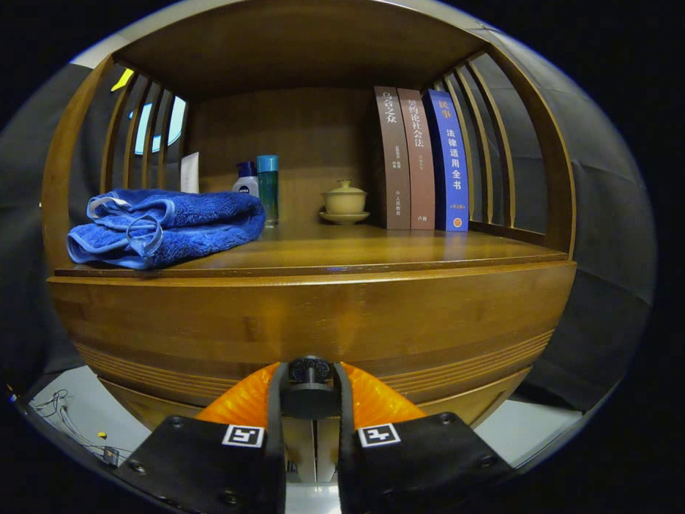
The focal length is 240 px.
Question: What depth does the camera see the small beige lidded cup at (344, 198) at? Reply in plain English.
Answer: I'd say 378 millimeters.

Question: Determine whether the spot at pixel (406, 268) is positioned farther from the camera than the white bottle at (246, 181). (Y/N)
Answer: N.

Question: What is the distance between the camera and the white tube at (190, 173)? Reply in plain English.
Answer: Close to 349 millimeters.

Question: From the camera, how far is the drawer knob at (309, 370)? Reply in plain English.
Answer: 120 millimeters.

